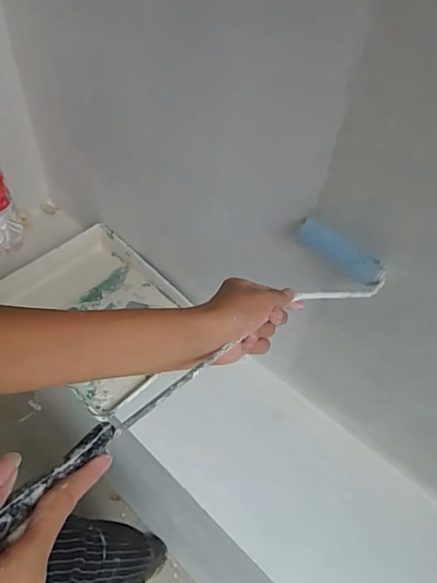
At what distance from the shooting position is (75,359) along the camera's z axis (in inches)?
14.88

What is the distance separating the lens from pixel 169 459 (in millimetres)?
791

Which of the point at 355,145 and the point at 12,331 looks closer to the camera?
the point at 12,331

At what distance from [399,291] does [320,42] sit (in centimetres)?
32.1

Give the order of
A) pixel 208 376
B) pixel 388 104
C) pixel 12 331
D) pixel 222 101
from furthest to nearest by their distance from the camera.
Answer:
pixel 208 376, pixel 222 101, pixel 388 104, pixel 12 331

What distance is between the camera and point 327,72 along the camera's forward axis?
603mm

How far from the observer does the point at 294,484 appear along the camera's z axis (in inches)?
30.81

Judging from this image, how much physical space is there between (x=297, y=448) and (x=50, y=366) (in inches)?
22.18

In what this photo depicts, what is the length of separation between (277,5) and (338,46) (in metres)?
0.087

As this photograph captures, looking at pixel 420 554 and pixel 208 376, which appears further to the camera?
pixel 208 376

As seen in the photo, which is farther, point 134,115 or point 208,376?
point 208,376

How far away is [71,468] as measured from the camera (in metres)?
0.286

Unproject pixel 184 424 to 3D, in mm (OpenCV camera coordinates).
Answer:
(-62, 238, 838)

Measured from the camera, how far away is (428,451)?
73.6 centimetres

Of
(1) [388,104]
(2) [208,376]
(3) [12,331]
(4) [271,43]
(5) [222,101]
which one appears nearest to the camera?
(3) [12,331]

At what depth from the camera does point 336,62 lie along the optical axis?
1.923 feet

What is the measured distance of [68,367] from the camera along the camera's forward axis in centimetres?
37.8

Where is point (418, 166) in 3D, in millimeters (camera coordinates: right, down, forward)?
(210, -132, 499)

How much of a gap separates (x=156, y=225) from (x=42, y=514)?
71.2 cm

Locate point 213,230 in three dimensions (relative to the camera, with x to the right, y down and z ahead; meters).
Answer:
(-0.011, -0.113, 0.879)

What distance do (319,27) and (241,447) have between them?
64.5 centimetres

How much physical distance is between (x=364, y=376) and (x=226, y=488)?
0.951 feet

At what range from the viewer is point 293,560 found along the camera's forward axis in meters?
0.713
